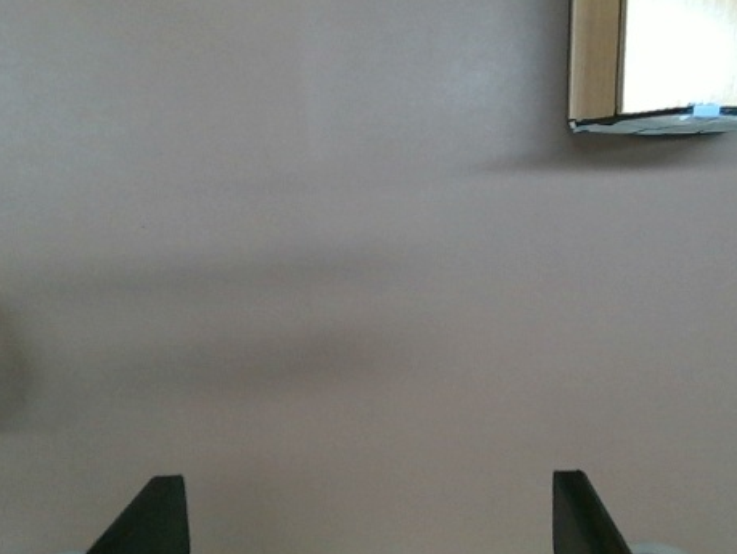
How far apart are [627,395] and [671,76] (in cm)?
33.8

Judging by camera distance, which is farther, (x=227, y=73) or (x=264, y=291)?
(x=264, y=291)

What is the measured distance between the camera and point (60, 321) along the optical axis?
2.116ft

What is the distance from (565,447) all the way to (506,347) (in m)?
0.128

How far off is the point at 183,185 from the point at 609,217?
1.362 ft

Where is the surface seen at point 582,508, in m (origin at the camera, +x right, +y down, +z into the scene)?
(0.041, 0.044, 0.116)

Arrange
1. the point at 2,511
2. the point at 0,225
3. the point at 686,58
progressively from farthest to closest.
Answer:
the point at 2,511
the point at 0,225
the point at 686,58

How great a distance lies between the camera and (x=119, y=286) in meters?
0.633

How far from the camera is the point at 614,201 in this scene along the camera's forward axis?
58.6cm

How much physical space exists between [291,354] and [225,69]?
283mm

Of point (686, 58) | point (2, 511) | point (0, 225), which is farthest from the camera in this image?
point (2, 511)

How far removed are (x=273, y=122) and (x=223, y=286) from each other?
0.169 meters

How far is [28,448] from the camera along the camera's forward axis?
26.64 inches

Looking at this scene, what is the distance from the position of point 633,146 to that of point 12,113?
1.948 feet

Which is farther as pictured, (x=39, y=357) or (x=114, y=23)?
(x=39, y=357)

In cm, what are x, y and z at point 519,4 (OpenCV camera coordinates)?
(14.0, -25.3, 55.3)

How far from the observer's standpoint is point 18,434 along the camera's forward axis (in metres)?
0.674

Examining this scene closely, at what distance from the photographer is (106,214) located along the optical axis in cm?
61.8

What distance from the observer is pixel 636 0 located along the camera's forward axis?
41.8 centimetres

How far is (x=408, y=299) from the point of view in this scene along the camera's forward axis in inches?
24.34

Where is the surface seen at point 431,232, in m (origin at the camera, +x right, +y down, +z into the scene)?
(0.062, -0.044, 0.603)

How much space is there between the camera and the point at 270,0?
0.567m

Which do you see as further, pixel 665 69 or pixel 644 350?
pixel 644 350
